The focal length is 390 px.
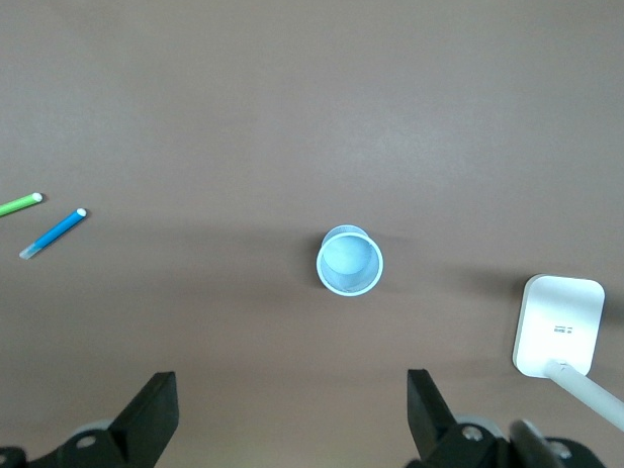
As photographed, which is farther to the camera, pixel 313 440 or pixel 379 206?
pixel 313 440

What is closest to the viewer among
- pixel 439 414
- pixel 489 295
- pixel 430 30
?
pixel 439 414

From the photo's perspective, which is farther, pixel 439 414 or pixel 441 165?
pixel 441 165

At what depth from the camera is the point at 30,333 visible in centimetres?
67.3

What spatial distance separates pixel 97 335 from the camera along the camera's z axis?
66.7 centimetres

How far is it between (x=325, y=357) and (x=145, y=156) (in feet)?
1.44

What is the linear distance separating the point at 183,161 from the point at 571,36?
0.62 metres

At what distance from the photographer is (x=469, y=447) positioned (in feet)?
0.32

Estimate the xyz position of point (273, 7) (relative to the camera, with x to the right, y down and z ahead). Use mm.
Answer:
(-58, -342, 588)

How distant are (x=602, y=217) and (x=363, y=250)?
38.0 centimetres

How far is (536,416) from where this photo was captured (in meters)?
0.65

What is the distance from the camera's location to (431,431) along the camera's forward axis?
0.378 ft

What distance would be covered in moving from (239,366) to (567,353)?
536 mm

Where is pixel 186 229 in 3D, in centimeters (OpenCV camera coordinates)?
(-20.3, -0.6, 63.7)

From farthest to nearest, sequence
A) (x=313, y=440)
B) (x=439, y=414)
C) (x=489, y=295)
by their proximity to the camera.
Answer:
(x=313, y=440)
(x=489, y=295)
(x=439, y=414)

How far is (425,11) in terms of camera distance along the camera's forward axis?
1.895 ft

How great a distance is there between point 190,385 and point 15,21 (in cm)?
64.3

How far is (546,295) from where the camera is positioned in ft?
2.00

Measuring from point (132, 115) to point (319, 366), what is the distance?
0.51 meters

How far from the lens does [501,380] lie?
0.65 m

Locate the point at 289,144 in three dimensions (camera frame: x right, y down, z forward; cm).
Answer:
(-3.5, -14.1, 61.3)

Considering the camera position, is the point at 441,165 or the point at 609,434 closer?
the point at 441,165

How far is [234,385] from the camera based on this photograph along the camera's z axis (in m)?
0.67
